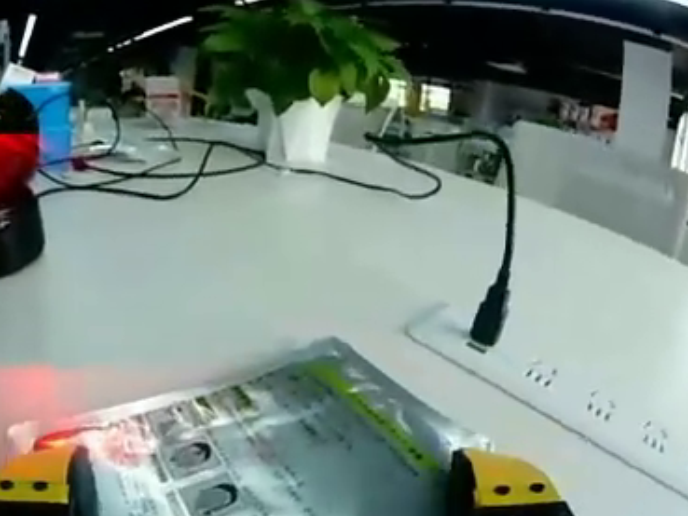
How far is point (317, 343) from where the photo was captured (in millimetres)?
202

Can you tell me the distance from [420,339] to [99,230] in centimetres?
28.4

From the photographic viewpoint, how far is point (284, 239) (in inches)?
13.18

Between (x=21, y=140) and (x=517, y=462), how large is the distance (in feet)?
1.072

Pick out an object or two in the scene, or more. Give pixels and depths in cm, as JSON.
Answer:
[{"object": "white table", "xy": [282, 282], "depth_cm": 26.4}]

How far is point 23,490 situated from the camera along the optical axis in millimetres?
55

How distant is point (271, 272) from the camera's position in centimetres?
27.3

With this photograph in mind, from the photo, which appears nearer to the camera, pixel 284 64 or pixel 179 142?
pixel 284 64

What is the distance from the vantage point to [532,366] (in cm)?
20.9

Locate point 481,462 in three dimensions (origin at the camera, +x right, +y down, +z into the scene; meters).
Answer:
(0.039, 0.054, 0.091)

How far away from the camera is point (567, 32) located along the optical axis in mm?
3944

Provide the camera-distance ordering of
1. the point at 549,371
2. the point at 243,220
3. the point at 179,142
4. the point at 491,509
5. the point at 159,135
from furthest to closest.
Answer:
the point at 159,135, the point at 179,142, the point at 243,220, the point at 549,371, the point at 491,509

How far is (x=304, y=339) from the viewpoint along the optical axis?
206 millimetres

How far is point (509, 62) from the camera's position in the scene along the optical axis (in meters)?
4.437

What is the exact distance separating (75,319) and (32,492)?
15.4cm

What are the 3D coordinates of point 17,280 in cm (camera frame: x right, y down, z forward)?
(-22.3, 1.5, 20.5)

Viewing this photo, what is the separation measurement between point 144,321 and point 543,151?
33.57 inches

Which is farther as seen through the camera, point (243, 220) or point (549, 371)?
point (243, 220)
